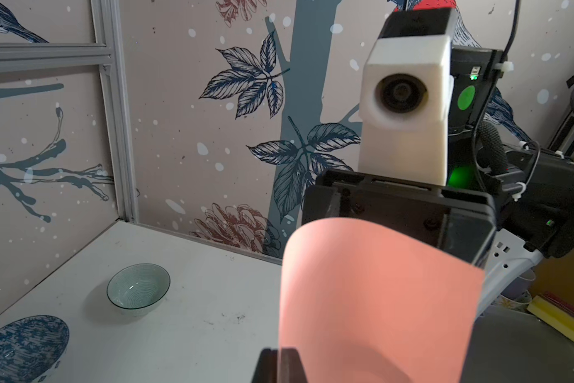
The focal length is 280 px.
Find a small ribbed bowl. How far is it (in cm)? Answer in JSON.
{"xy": [138, 286], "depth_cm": 59.5}
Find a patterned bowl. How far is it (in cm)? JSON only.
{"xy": [13, 360], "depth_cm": 44.8}
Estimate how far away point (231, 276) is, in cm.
70.2
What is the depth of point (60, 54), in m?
0.526
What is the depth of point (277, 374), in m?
0.078
